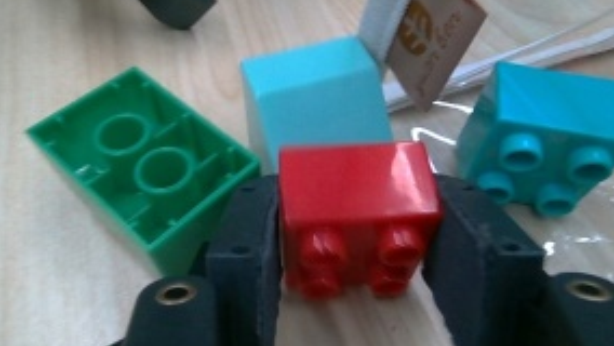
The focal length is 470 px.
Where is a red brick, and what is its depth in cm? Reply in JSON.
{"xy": [357, 215], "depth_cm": 7.7}
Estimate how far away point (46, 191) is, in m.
0.13
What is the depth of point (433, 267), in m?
0.09
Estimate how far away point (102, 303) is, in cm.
11.1
